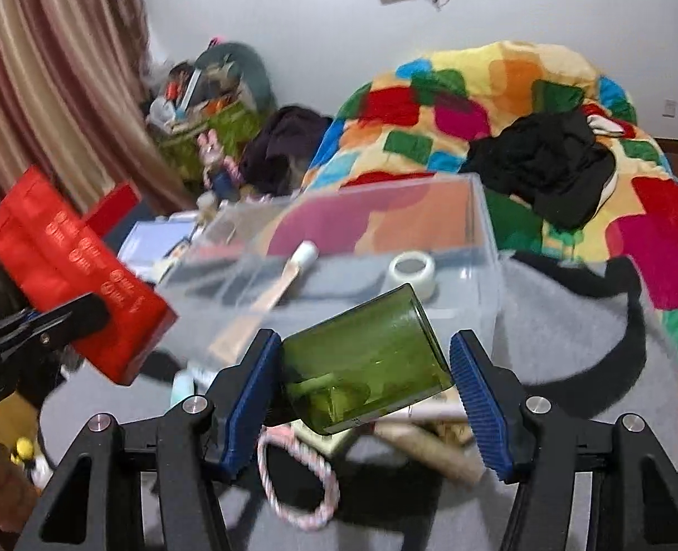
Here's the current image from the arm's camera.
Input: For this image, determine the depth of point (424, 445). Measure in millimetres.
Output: Close to 169 millimetres.
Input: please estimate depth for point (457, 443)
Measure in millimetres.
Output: 169 millimetres from the camera.
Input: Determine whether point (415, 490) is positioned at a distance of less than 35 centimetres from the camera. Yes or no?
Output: Yes.
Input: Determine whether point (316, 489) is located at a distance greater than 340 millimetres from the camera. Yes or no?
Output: No.
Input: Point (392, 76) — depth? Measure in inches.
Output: Roughly 31.1 inches from the viewpoint.
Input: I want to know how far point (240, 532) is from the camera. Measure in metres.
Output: 0.158 metres from the camera.
